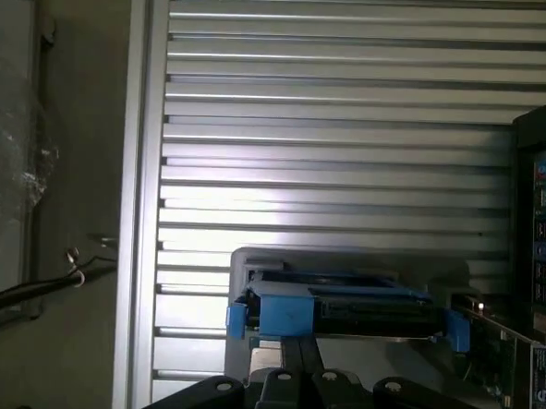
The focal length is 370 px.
**the point at (514, 149) vs the point at (13, 356), which is further away**
The point at (13, 356), it's more distant.

**the point at (347, 258) vs the point at (80, 222), which is further away**
The point at (80, 222), it's more distant.

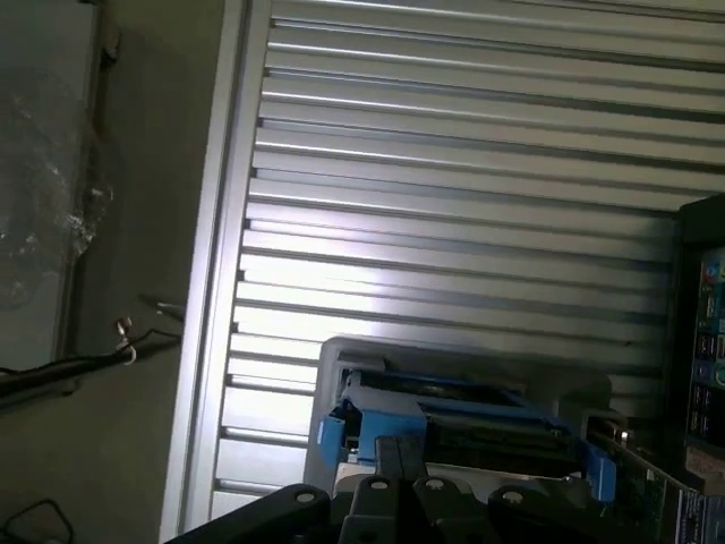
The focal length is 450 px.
**the point at (500, 25) vs the point at (417, 477), which is further away**
The point at (500, 25), it's more distant.

**the point at (459, 379) vs the point at (31, 503), which is further away**
The point at (31, 503), it's more distant.

